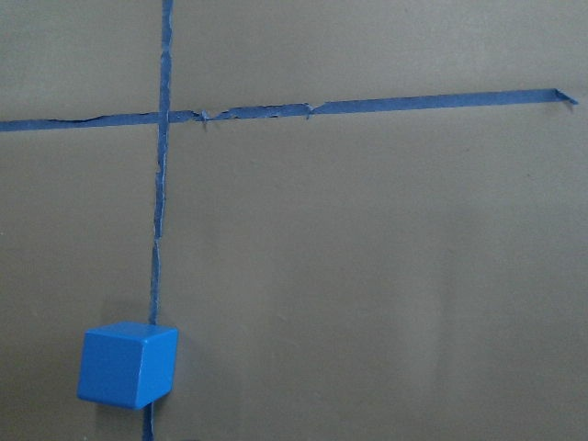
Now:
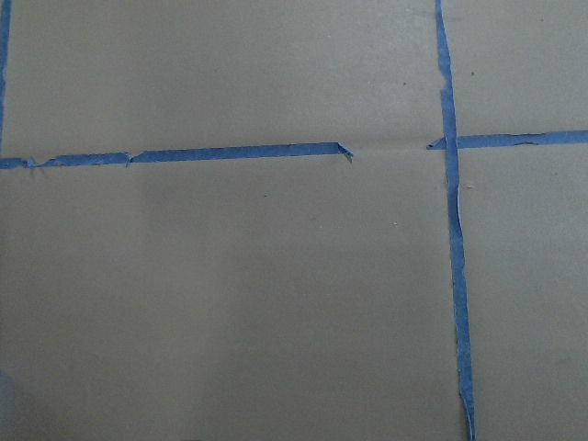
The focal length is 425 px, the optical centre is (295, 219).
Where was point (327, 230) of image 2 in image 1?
[544, 188]
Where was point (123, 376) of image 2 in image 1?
[310, 341]
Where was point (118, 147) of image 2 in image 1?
[297, 98]
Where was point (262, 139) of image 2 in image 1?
[463, 86]
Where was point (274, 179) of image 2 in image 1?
[478, 131]
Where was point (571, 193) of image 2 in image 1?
out of view
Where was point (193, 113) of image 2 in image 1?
[381, 59]
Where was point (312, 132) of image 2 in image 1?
[524, 78]
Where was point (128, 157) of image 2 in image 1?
[309, 109]
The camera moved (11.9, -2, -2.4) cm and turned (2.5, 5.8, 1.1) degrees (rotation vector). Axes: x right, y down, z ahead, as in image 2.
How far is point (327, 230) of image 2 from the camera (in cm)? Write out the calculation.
Match in image 1: (544, 188)
Lens distortion: small
Without the rotation = (544, 188) rotated by (-2.5, -5.8, -1.1) degrees = (488, 204)
Disparity in x = 488 − 327 = 161 px
Pixels from centre = 488 − 295 = 193 px
Depth = (focal length × move right − pixels from centre × move ahead) ÷ disparity = (425 × 11.9 − 193 × (-2.4)) ÷ 161 = (5057.5 − (-463.2)) ÷ 161 = 5520.7 ÷ 161 = 34.3 cm
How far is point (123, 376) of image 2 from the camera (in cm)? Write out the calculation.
Match in image 1: (310, 341)
Lens distortion: small
Without the rotation = (310, 341) rotated by (-2.5, -5.8, -1.1) degrees = (269, 362)
Disparity in x = 269 − 123 = 146 px
Pixels from centre = 269 − 295 = -26 px
Depth = (focal length × move right − pixels from centre × move ahead) ÷ disparity = (425 × 11.9 − (-26) × (-2.4)) ÷ 146 = (5057.5 − 62.4) ÷ 146 = 4995.1 ÷ 146 = 34.2 cm
